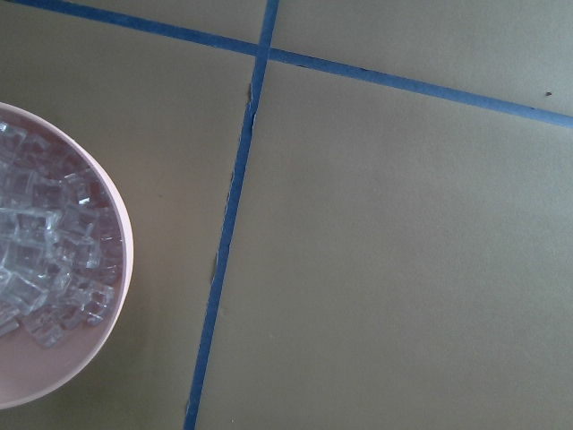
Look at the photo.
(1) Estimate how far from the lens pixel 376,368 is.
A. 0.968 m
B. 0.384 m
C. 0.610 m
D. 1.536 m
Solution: B
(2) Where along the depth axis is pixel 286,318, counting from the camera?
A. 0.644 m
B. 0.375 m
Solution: B
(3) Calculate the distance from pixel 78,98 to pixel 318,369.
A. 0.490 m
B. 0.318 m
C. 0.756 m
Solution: B
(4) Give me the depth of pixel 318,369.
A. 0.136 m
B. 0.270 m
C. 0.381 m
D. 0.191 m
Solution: C
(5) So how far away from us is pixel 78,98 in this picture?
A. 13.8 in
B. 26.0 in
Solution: A
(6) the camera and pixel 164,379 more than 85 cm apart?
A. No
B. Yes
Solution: A
